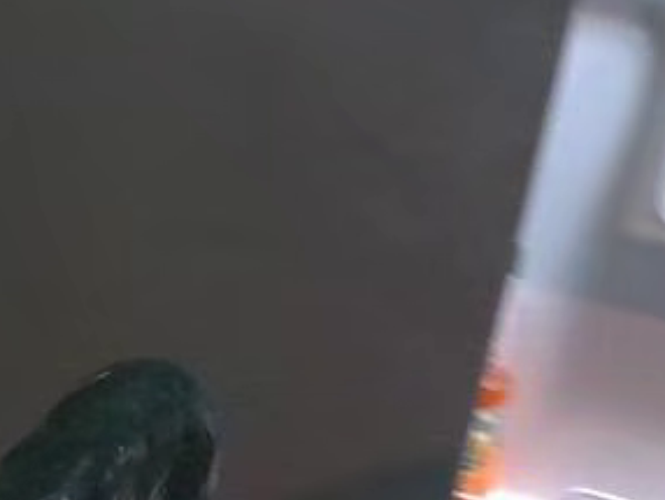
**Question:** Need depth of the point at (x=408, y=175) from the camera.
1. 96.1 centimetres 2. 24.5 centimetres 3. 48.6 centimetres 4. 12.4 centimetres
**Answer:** 2

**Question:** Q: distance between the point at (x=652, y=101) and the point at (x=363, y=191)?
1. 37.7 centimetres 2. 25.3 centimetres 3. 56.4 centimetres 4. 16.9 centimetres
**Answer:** 1

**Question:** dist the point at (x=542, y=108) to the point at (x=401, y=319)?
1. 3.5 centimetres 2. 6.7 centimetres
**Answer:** 2

